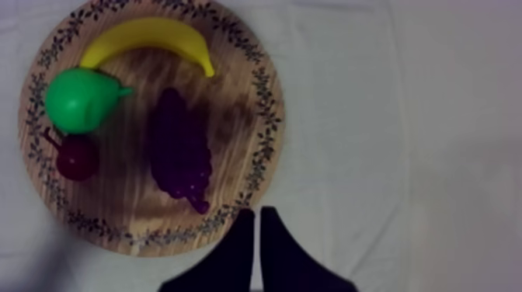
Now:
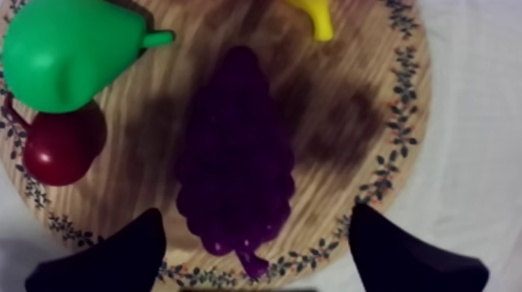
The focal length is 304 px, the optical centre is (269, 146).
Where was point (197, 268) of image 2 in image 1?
[168, 229]
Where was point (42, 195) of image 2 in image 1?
[62, 198]
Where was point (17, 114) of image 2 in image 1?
[51, 139]
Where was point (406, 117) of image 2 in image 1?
[269, 107]
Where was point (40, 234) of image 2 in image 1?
[58, 234]
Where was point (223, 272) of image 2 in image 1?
[185, 229]
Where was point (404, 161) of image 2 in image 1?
[276, 133]
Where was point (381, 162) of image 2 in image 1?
[262, 136]
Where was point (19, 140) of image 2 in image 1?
[45, 163]
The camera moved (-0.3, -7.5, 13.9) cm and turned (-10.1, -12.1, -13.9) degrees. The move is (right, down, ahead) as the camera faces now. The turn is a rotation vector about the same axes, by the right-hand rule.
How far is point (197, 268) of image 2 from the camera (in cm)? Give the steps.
In image 1: (168, 229)
Lens distortion: too large to triangulate
Estimated depth ≈ 20.3 cm
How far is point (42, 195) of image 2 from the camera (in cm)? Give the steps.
In image 1: (62, 198)
Lens distortion: too large to triangulate
Estimated depth ≈ 16.5 cm
